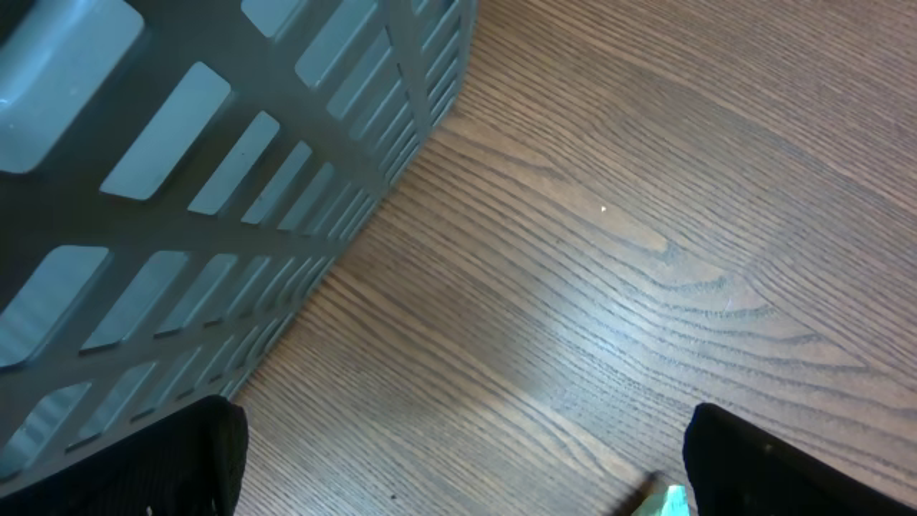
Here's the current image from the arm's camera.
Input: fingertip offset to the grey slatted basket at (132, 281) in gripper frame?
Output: 7.9 centimetres to the left, 1.8 centimetres up, 2.7 centimetres forward
